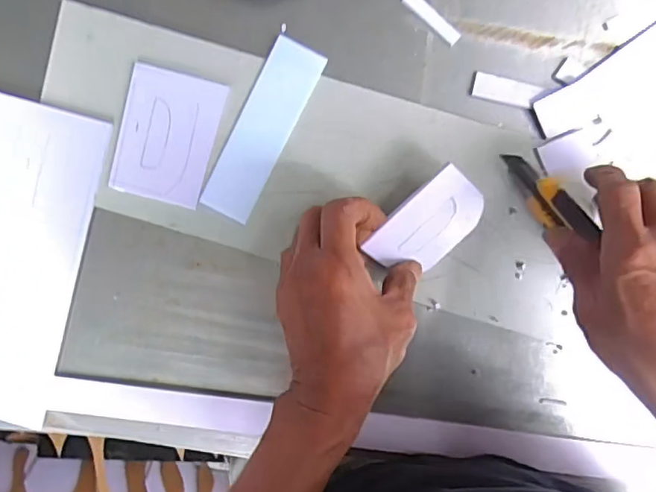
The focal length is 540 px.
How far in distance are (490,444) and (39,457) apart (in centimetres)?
106.6

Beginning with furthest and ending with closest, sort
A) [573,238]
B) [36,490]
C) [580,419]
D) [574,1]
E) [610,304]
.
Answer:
1. [36,490]
2. [580,419]
3. [574,1]
4. [573,238]
5. [610,304]

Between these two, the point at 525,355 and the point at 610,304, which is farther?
the point at 525,355

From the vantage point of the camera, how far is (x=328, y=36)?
38.5 centimetres

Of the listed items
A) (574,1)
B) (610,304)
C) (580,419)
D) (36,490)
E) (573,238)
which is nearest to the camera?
(610,304)

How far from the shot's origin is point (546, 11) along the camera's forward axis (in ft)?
1.277

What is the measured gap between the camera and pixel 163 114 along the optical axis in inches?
15.23

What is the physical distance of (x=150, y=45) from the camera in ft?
1.262

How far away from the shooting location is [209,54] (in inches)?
15.05

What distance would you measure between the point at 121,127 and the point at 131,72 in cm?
4.0

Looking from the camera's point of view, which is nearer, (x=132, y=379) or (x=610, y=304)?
(x=610, y=304)

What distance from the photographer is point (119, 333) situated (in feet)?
1.347

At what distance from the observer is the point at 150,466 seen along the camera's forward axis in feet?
3.869

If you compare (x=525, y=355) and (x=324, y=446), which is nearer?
(x=324, y=446)

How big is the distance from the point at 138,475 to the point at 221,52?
3.460 ft

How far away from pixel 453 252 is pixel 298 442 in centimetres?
18.0

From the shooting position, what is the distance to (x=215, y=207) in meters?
0.396

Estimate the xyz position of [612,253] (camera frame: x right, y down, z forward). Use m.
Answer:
(0.157, 0.004, 0.308)

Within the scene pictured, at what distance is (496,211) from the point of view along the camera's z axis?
1.316 feet

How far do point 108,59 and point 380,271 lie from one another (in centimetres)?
25.0

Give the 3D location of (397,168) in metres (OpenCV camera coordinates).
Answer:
(0.050, -0.057, 0.396)

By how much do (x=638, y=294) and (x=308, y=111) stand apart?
23.6 cm

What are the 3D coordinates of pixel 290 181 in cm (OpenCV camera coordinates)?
(-2.8, -4.8, 39.7)
